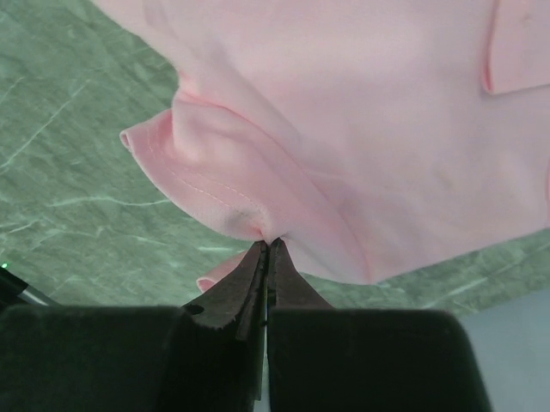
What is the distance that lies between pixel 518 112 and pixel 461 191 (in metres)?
0.057

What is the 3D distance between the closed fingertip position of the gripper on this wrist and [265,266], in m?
0.039

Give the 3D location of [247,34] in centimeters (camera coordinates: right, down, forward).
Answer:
(-1.7, -8.3, 16.5)

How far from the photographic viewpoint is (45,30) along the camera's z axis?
167 millimetres

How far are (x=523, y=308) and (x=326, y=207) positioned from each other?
219mm

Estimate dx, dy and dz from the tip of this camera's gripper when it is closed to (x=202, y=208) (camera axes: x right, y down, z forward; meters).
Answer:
(-0.030, -0.017, 0.003)

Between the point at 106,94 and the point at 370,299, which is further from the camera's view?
the point at 370,299

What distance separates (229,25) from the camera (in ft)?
0.531

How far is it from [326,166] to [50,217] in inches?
7.53

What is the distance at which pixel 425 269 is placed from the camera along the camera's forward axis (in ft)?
0.865

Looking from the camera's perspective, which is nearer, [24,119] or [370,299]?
[24,119]

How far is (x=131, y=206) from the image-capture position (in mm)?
227

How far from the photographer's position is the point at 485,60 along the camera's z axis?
0.177 metres

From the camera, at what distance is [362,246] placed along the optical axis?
0.237 metres

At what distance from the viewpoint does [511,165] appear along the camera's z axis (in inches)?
8.37

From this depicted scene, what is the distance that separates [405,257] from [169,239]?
0.562ft

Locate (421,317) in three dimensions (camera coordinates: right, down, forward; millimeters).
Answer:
(14, 11, 34)

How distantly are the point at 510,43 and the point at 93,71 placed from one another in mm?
218

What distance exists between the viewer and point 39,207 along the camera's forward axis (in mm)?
226

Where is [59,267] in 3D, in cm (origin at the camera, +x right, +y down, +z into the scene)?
(-17.1, 4.9, 25.8)

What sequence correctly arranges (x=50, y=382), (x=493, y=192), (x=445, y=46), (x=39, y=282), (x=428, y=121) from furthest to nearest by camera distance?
(x=39, y=282) > (x=493, y=192) > (x=428, y=121) > (x=445, y=46) > (x=50, y=382)

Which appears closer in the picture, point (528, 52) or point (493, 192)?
point (528, 52)

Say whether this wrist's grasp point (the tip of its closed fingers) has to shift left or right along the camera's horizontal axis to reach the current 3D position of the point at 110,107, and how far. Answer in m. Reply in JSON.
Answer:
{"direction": "left", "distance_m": 0.091}

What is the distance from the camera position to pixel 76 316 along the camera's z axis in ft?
0.111

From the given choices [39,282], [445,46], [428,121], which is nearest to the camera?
[445,46]

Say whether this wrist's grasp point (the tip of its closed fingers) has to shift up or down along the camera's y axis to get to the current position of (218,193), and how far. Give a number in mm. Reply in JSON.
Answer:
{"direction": "up", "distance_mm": 23}

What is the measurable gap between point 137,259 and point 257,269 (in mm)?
180
